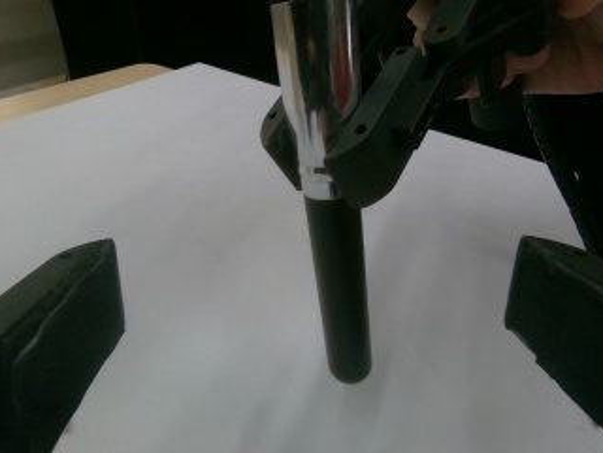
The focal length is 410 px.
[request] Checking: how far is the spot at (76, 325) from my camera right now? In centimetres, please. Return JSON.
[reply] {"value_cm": 7.1}
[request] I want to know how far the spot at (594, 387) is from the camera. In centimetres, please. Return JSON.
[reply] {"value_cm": 7.2}
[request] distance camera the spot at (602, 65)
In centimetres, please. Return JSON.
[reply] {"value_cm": 17.7}
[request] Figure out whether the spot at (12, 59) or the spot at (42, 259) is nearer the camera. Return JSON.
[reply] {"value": "spot at (42, 259)"}
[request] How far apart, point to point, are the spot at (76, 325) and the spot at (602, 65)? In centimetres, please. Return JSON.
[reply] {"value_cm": 21.3}
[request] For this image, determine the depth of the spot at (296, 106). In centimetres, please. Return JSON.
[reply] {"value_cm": 10.6}
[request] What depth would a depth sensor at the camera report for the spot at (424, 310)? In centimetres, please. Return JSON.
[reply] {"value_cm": 25.7}
